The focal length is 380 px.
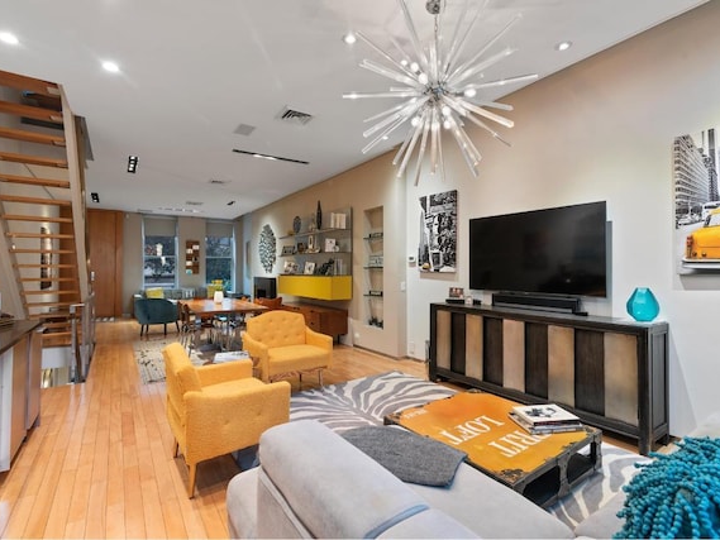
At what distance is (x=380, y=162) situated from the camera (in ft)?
18.7

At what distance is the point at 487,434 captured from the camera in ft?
6.99

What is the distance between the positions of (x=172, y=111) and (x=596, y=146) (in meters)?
4.25

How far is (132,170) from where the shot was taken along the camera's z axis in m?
6.51

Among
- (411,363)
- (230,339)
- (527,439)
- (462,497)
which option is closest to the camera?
(462,497)

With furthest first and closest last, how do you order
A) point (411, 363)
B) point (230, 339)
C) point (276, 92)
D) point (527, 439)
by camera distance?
point (230, 339) > point (411, 363) > point (276, 92) > point (527, 439)

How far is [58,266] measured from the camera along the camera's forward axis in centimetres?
470

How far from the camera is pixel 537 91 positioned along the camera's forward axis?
3684mm

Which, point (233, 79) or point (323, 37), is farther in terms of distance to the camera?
point (233, 79)

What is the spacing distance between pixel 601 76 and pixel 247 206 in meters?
8.63

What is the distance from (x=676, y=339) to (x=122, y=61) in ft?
16.0

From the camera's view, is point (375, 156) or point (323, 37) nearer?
point (323, 37)

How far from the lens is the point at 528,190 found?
380 centimetres

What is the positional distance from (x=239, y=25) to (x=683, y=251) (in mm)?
3596

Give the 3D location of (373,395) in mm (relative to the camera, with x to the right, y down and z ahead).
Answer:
(152, 1300, 3919)

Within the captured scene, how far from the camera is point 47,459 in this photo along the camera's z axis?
2708 millimetres

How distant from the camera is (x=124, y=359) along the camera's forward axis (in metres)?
5.66

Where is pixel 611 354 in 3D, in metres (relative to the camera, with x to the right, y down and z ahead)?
(1.92, 0.65, 2.81)

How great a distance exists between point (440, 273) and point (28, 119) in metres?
5.80

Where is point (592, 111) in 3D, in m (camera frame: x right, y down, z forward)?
(2.06, -1.39, 3.26)

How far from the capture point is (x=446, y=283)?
478 cm

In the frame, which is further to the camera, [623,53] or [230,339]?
[230,339]

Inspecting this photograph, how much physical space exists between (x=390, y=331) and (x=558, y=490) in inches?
141
